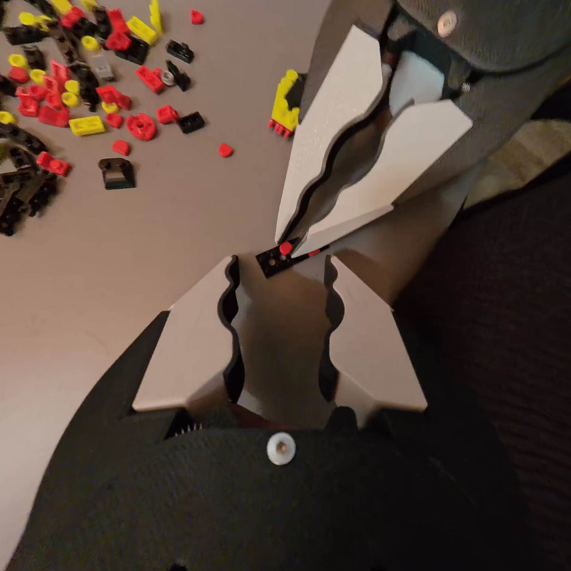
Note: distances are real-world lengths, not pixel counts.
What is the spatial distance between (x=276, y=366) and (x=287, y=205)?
3.88 inches

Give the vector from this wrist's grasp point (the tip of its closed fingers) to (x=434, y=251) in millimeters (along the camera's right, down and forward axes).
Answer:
(115, -12, 31)

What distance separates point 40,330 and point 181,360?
0.114m

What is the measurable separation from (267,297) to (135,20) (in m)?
0.201

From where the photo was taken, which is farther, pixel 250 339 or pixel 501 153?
pixel 501 153

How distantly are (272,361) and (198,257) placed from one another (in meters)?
0.081

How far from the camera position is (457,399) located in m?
0.064

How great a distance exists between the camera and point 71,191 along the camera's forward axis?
141mm

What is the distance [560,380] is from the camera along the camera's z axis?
0.338ft

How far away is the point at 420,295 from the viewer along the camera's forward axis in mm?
164

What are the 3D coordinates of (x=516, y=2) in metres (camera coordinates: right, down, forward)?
(0.077, -0.094, 0.080)

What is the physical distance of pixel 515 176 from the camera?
233 millimetres

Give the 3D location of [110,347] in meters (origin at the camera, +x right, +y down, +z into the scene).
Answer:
(-0.098, 0.035, 0.134)

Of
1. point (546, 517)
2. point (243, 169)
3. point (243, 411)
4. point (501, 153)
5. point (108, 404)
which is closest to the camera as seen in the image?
point (108, 404)

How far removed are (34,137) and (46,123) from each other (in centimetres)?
1.5

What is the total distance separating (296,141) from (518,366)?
153 mm

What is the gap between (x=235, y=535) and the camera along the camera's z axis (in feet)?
0.130

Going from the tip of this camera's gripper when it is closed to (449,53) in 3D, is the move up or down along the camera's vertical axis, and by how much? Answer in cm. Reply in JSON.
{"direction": "up", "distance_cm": 7.5}

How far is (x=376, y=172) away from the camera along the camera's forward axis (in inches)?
4.48

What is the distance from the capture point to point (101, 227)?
142 millimetres

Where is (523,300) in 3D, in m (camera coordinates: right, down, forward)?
(0.122, 0.008, 0.122)

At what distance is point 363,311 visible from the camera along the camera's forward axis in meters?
0.094

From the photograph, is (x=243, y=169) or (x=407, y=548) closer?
(x=407, y=548)

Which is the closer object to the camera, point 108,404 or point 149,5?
point 108,404

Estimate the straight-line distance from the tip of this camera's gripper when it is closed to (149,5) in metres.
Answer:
0.202

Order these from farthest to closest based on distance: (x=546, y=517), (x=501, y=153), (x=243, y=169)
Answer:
(x=501, y=153) > (x=243, y=169) > (x=546, y=517)

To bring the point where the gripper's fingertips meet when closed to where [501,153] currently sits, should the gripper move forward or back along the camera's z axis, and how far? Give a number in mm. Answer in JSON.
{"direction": "forward", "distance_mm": 963}
